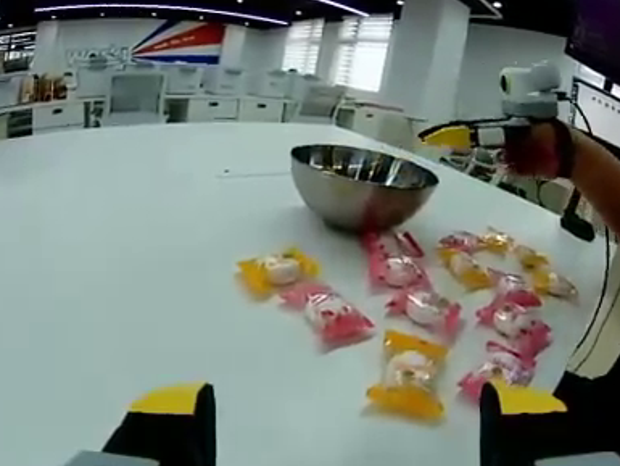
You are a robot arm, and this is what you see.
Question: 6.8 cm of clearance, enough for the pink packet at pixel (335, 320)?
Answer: yes

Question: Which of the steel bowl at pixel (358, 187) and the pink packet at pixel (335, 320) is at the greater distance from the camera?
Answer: steel bowl

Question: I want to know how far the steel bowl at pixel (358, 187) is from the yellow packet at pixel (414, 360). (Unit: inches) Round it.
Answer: 8

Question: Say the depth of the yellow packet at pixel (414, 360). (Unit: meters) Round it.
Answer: 0.22

